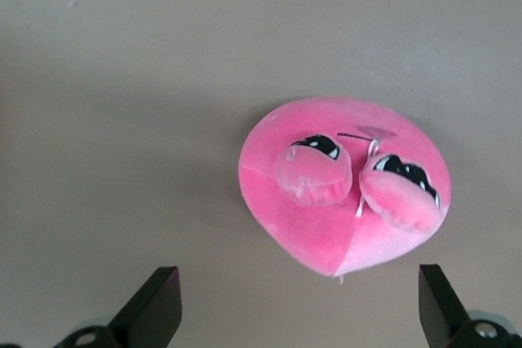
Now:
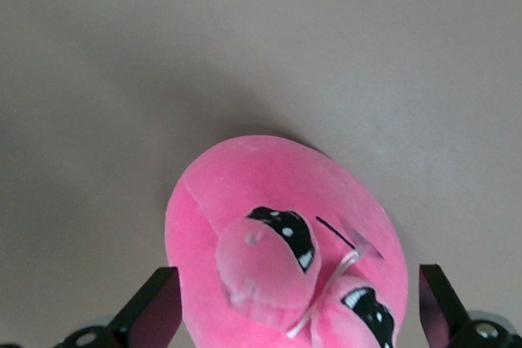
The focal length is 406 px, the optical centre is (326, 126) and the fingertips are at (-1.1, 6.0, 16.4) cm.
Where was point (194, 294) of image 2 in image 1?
[286, 229]
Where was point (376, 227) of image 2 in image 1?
[388, 122]
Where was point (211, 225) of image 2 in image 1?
[271, 177]
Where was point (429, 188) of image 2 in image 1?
[425, 79]
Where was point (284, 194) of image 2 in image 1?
[307, 131]
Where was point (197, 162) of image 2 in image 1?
[243, 149]
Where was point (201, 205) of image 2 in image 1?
[259, 170]
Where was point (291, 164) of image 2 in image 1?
[304, 111]
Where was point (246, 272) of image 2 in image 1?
[296, 174]
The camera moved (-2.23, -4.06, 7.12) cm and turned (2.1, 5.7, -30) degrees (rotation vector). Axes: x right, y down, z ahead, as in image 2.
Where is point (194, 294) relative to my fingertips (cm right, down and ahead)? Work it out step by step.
In image 1: (286, 229)
Lens distortion: small
Without the rotation = (286, 229) rotated by (-2.1, -5.7, 30) degrees = (194, 201)
Shift in y = 201 - 294 = -93 px
Pixels from centre = 201 - 126 = 75 px
Depth = (focal length * move down - pixels from centre * move ahead) / shift = (406 * (-4.06) - 75 * 7.12) / (-93) = (-1648.36 - 534) / (-93) = -2182.36 / (-93) = 23.5 cm
Right of the camera = (x - centre x) * depth / focal length = (194 - 326) * 23.5 / 406 = -7.6 cm
Down from the camera = (y - centre y) * depth / focal length = (294 - 126) * 23.5 / 406 = 9.7 cm
Offset = (right, down, depth) - fingertips = (-7.6, 9.7, 23.5) - (-1.1, 6.0, 16.4) = (-6.5, 3.7, 7.1) cm
Is that point where the fingertips would close? no
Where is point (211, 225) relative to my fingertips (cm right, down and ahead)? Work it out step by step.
In image 1: (271, 177)
Lens distortion: small
Without the rotation = (271, 177) rotated by (-2.1, -5.7, 30) degrees = (208, 147)
Shift in y = 147 - 225 = -78 px
Pixels from centre = 147 - 126 = 21 px
Depth = (focal length * move down - pixels from centre * move ahead) / shift = (406 * (-4.06) - 21 * 7.12) / (-78) = (-1648.36 - 149.52) / (-78) = -1797.88 / (-78) = 23.0 cm
Right of the camera = (x - centre x) * depth / focal length = (211 - 326) * 23.0 / 406 = -6.5 cm
Down from the camera = (y - centre y) * depth / focal length = (225 - 126) * 23.0 / 406 = 5.6 cm
Offset = (right, down, depth) - fingertips = (-6.5, 5.6, 23.0) - (-1.1, 6.0, 16.4) = (-5.4, -0.4, 6.6) cm
Is that point where the fingertips would close? no
